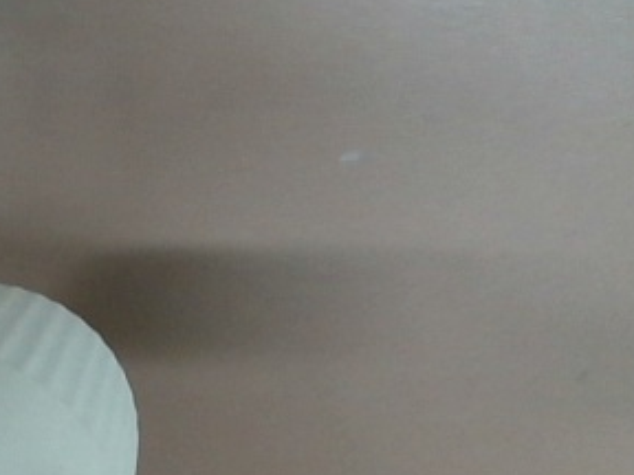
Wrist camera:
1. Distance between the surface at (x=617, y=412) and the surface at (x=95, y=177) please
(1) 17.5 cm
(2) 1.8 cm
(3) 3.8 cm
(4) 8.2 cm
(1) 17.5 cm
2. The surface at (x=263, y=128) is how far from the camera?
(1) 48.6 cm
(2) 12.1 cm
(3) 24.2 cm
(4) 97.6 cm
(3) 24.2 cm
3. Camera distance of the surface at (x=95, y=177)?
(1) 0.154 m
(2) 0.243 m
(2) 0.243 m
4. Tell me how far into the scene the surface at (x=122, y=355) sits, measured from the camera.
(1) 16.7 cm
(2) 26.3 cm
(2) 26.3 cm
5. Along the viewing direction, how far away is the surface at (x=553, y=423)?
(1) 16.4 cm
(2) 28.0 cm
(2) 28.0 cm
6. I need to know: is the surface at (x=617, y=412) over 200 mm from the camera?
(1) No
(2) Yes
(2) Yes
